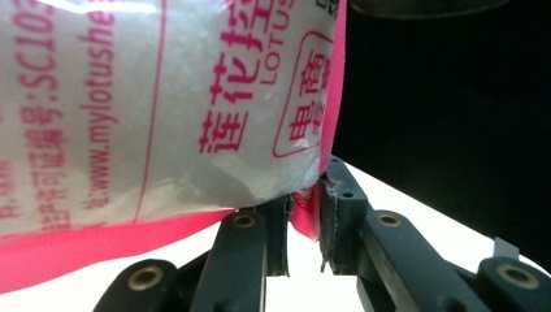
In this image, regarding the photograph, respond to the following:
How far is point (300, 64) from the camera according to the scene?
0.066 metres

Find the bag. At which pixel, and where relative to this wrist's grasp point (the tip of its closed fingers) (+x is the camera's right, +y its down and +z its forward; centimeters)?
(161, 109), offset (-3.3, -1.6, -5.7)

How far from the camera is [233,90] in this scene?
60 millimetres

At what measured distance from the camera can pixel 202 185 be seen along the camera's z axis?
0.229ft

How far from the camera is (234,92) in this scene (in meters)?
0.061

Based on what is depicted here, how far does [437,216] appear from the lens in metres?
0.308

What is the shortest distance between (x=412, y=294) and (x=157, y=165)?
57 millimetres

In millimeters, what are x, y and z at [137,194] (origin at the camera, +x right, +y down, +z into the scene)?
(-31, 9, 63)

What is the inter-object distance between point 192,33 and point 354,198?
0.057 m

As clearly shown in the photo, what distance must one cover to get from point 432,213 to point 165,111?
33.0 cm

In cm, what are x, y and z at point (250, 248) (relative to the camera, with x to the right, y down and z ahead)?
(-0.5, 2.1, 6.4)

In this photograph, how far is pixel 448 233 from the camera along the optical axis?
281 millimetres

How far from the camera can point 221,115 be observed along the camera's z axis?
0.203 ft

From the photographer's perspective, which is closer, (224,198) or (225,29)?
(225,29)

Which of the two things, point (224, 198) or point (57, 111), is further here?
point (224, 198)

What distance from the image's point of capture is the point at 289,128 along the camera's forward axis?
0.239ft

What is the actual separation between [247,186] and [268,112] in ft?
0.070

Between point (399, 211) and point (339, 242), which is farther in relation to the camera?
point (399, 211)
